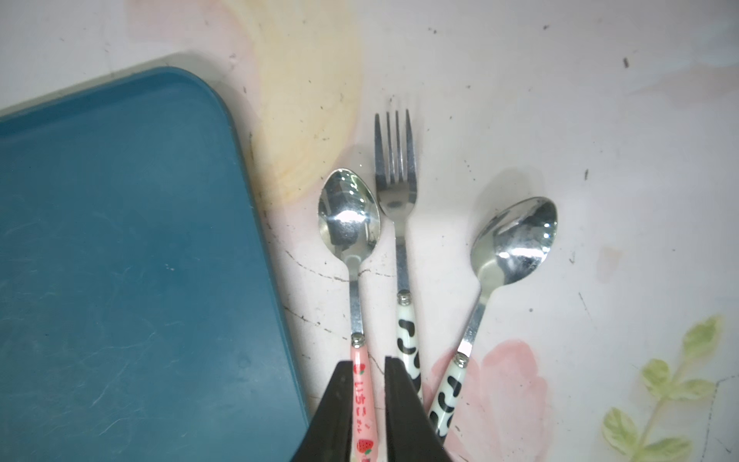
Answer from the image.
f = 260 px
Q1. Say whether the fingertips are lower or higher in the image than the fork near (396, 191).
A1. Lower

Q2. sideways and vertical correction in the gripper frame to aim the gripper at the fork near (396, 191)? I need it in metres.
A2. Right 0.016 m / up 0.039 m

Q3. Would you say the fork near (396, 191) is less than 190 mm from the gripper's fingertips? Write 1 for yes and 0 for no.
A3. 1

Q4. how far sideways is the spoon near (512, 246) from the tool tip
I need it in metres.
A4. Right 0.073 m

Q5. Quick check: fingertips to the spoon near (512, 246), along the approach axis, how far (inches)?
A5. Roughly 2.0 in

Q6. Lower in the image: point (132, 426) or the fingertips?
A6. Point (132, 426)

